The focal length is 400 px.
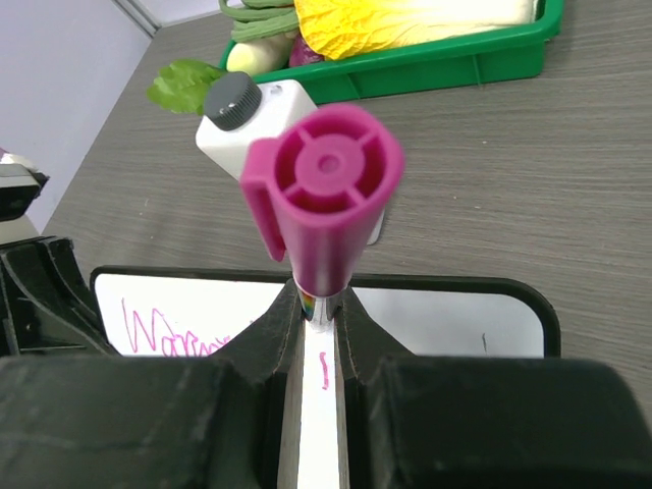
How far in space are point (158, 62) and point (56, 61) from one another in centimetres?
17.0

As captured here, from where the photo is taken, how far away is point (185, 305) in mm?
244

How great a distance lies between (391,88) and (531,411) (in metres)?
0.409

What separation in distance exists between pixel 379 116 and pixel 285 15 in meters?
0.146

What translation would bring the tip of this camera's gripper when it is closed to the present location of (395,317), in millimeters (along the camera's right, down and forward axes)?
(33, 15, 28)

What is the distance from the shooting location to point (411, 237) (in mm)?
341

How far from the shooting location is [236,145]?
9.57 inches

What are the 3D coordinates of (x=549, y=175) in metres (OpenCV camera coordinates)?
(0.172, -0.053, 0.307)

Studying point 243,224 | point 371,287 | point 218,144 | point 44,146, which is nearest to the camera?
point 371,287

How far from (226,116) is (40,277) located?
200mm

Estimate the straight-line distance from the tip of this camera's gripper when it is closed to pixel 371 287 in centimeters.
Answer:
3.7

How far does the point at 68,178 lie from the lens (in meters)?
0.699

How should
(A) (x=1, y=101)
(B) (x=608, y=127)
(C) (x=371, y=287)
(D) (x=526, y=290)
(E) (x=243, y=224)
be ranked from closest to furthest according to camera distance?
(D) (x=526, y=290) → (C) (x=371, y=287) → (B) (x=608, y=127) → (E) (x=243, y=224) → (A) (x=1, y=101)

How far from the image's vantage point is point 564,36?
349 millimetres

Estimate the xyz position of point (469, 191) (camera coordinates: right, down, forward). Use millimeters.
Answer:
(118, -44, 333)

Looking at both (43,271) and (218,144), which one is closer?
(218,144)

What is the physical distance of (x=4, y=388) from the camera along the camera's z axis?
0.108ft

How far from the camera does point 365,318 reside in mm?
105

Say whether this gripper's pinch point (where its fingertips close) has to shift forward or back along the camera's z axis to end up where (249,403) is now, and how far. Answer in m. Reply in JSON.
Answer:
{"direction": "back", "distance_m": 0.102}

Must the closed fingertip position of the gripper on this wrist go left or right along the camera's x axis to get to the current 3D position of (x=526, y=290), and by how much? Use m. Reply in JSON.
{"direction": "right", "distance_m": 0.078}

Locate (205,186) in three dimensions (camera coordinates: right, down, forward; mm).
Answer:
(-154, -72, 500)

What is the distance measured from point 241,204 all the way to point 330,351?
294 millimetres

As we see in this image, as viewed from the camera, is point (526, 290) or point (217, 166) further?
point (217, 166)

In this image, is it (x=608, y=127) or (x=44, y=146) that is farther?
(x=44, y=146)

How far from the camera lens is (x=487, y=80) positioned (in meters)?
0.360

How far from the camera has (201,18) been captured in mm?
699

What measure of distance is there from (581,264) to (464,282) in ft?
0.541
